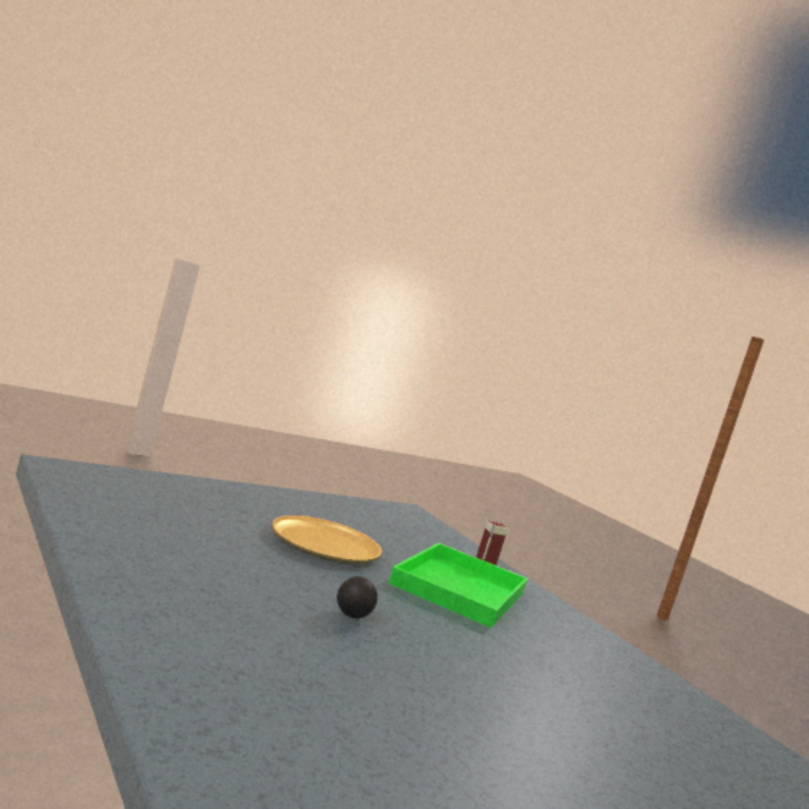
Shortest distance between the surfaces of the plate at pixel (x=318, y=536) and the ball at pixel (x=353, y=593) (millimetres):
108
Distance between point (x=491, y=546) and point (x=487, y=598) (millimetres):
130
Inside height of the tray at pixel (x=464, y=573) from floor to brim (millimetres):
17
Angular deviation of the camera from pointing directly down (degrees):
84
